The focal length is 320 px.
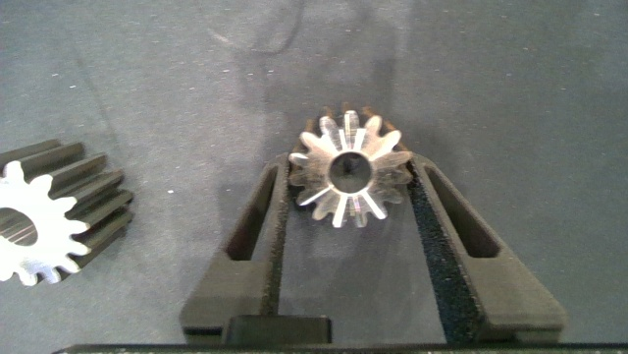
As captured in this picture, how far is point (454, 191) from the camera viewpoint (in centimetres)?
9.5

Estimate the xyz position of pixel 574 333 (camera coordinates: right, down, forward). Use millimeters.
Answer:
(129, 79, 160)

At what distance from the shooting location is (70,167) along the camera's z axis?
0.115 metres

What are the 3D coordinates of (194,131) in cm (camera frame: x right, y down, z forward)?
(-5.0, -1.9, 12.9)

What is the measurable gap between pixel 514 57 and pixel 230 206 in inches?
5.03

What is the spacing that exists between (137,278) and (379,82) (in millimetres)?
144

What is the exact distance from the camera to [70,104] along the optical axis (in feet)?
0.414

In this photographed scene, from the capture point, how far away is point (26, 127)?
0.130 meters

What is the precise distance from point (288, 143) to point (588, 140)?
0.396 feet

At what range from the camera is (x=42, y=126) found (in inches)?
5.10

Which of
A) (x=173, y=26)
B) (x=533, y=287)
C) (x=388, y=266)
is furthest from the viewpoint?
(x=388, y=266)

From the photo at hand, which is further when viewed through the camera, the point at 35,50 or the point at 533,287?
the point at 35,50

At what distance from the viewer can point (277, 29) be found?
0.380 ft

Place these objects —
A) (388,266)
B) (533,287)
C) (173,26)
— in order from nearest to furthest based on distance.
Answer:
(533,287)
(173,26)
(388,266)

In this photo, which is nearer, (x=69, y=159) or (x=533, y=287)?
(x=533, y=287)

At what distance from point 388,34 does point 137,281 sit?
6.22 inches

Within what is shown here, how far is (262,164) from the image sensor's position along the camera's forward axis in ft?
0.436

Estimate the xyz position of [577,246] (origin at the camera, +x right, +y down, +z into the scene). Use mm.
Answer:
(117, 31, 143)

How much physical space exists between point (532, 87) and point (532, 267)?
83mm

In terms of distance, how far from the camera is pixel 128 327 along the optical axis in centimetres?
16.4

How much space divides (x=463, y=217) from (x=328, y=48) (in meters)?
0.075

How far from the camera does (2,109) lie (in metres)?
0.127

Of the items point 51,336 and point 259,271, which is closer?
point 259,271
